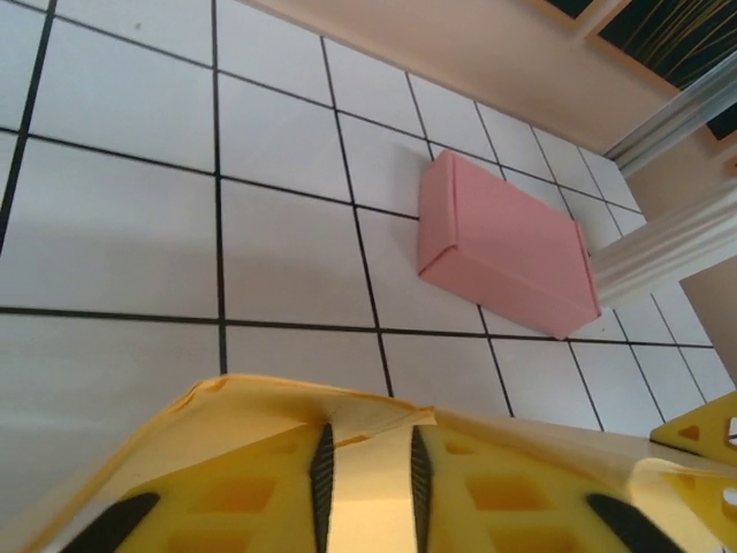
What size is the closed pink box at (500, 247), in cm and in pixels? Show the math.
Physical size ≈ 16.4 cm
Opposite edges: (418, 206), (597, 296)
Size in pixels = √((597 - 418)² + (296 - 206)²) = 200 px
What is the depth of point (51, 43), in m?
0.269
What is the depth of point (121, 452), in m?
0.185
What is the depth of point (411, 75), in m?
0.481
